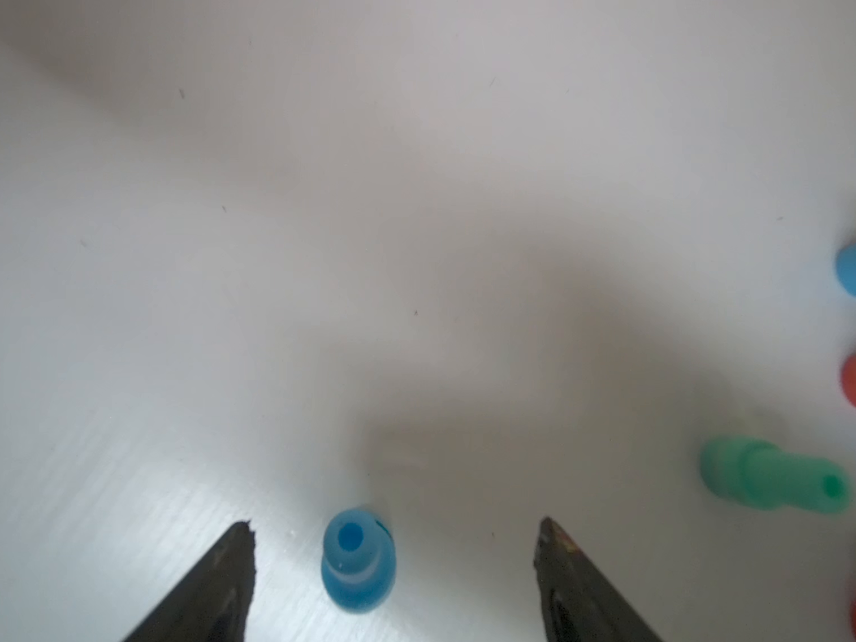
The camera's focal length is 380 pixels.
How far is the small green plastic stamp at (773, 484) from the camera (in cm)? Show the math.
Physical span ≈ 2.2 cm
Edges: (766, 509), (784, 451)
Span in pixels = sqrt((784 - 766)^2 + (509 - 451)^2) = 61 px
Depth = focal length * physical span / span in pixels = 380 * 2.2 / 61 = 13.7 cm
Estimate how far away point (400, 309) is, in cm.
16.3
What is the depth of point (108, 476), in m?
0.142
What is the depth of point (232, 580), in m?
0.085
